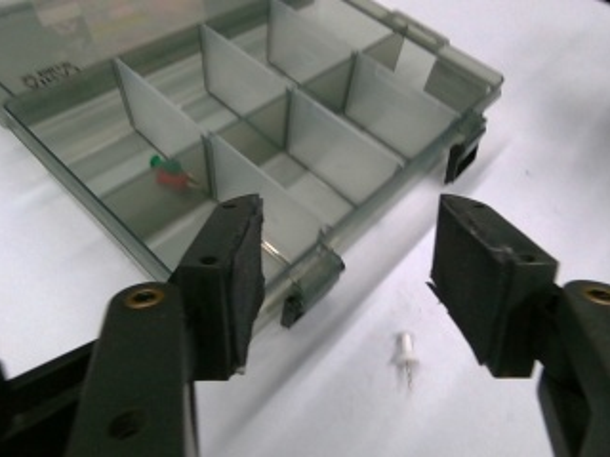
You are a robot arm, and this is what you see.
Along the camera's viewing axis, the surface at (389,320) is 7 in out.
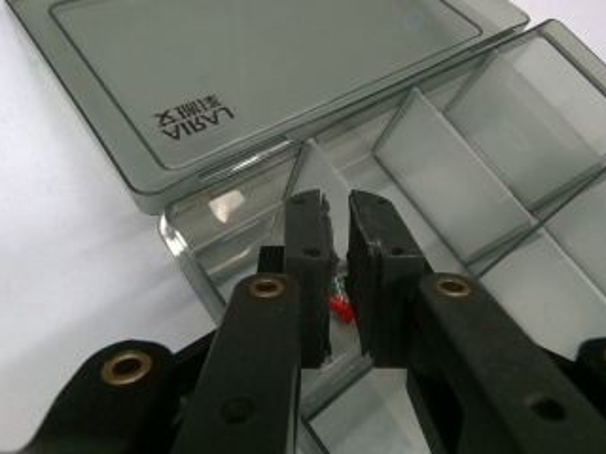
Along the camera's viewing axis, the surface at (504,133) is 7 in out.
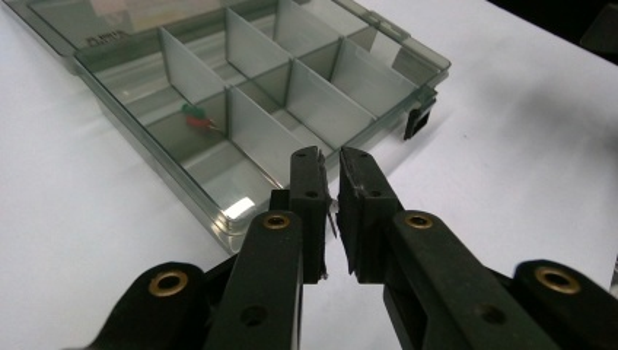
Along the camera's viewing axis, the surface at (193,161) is 7 in out.
